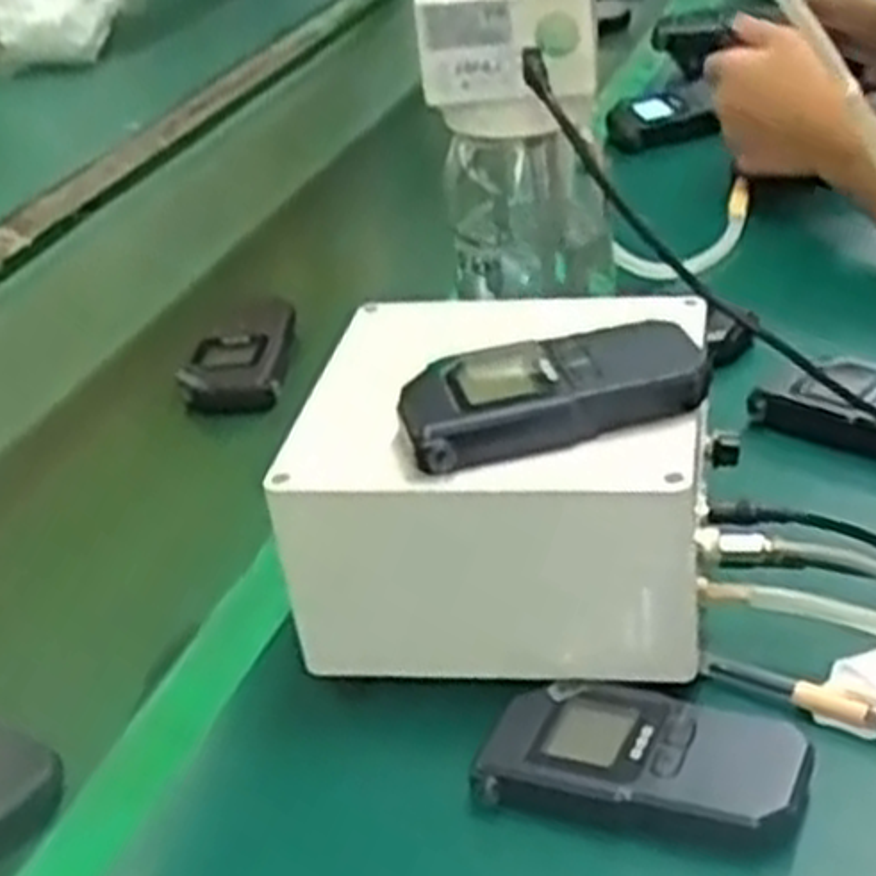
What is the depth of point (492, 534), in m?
0.52
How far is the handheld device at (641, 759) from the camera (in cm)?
50.5
